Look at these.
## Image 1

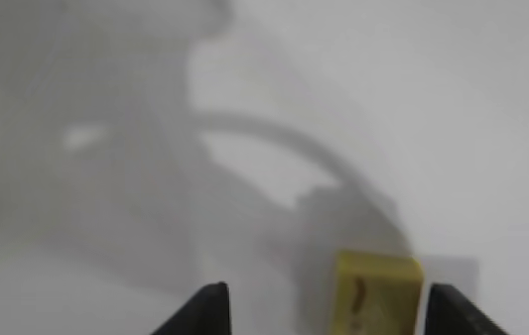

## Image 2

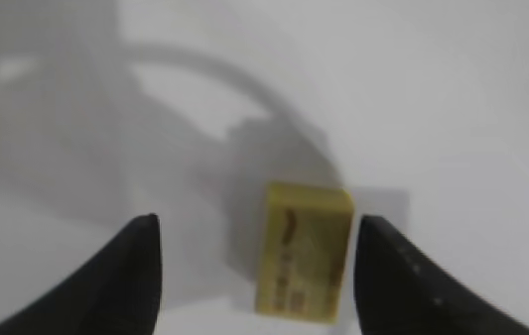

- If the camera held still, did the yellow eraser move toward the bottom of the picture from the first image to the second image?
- No.
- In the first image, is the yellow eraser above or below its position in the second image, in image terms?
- Below.
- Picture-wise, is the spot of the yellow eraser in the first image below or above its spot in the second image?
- Below.
